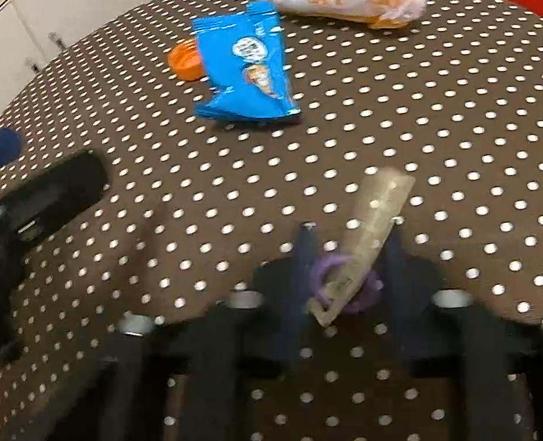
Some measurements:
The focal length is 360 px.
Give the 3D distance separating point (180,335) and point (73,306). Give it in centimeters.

10.9 centimeters

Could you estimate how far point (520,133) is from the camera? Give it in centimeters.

12.8 centimeters

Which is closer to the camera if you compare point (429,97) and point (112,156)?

point (429,97)

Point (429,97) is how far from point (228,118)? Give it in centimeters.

9.8 centimeters

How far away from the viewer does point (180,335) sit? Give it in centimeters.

7.7 centimeters

